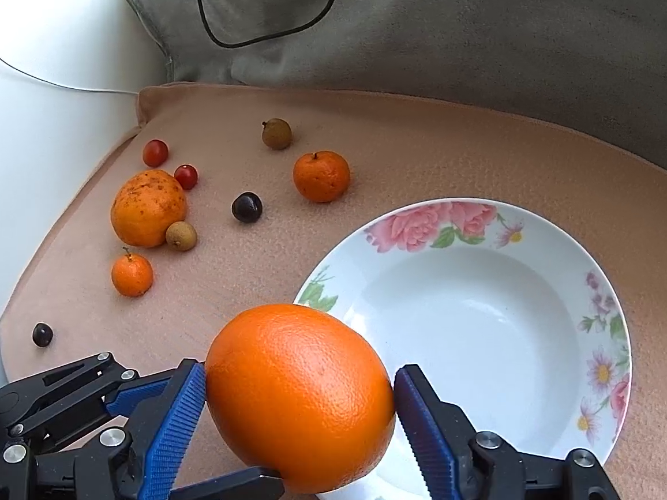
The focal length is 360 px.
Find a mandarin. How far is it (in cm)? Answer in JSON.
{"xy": [321, 176], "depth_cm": 23.7}
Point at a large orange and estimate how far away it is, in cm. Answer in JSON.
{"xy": [300, 397], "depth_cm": 9.9}
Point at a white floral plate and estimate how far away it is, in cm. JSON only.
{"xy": [484, 293], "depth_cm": 17.6}
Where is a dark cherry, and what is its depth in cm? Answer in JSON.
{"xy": [246, 207], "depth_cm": 26.9}
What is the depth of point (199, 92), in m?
0.41
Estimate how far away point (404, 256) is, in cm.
19.5
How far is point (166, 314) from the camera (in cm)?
26.3
